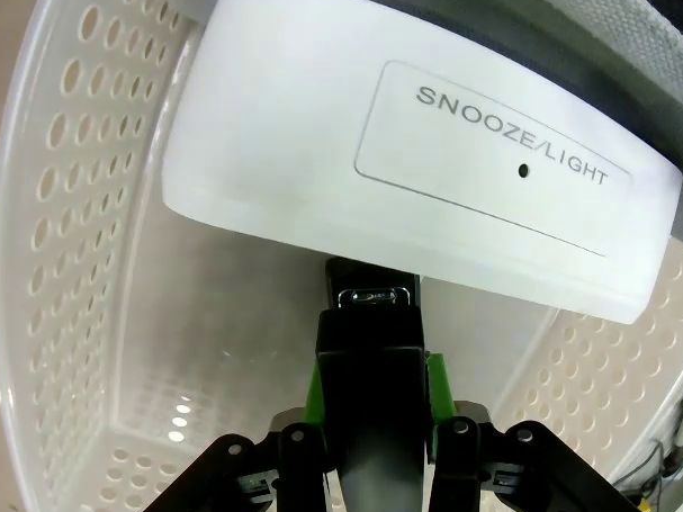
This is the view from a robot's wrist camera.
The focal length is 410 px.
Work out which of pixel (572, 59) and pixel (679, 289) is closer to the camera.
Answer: pixel (572, 59)
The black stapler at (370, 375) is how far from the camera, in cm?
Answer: 10.7
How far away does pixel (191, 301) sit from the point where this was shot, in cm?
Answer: 15.2
